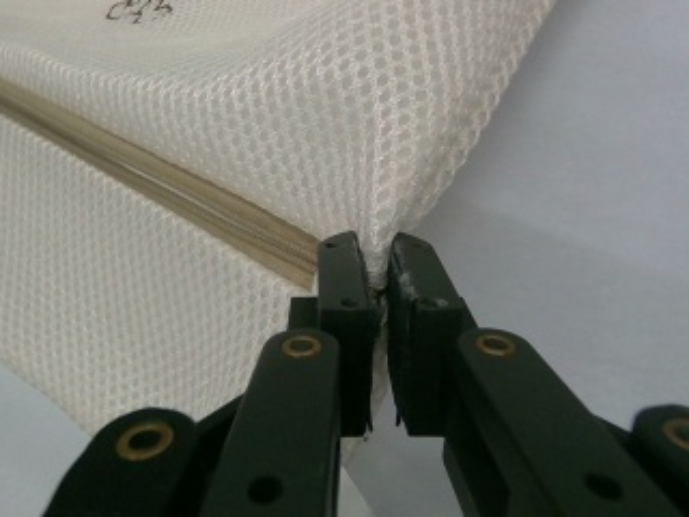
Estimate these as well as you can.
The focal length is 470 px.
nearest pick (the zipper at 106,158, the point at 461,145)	The point at 461,145.
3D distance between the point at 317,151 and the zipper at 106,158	95 mm.
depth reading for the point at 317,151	119 mm.
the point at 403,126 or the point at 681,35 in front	The point at 403,126.
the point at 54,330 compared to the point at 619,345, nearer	The point at 619,345.
